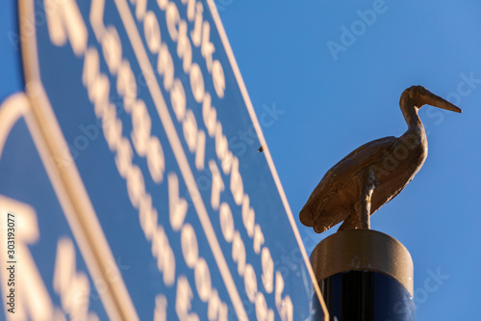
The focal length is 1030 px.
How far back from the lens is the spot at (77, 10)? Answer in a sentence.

The picture puts the spot at (77, 10) at a depth of 83.4 cm.

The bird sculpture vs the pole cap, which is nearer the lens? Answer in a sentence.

Of the bird sculpture and the pole cap, the one in front from the camera's view is the pole cap.

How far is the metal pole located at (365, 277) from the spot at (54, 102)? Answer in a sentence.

Measured point to point, the metal pole located at (365, 277) and the spot at (54, 102) are 51.2 cm apart.

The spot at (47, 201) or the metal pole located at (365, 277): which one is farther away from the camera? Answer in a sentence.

Of the spot at (47, 201) and the metal pole located at (365, 277), the one farther from the camera is the metal pole located at (365, 277).

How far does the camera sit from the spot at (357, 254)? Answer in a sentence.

The spot at (357, 254) lies at roughly 119.2 cm from the camera.

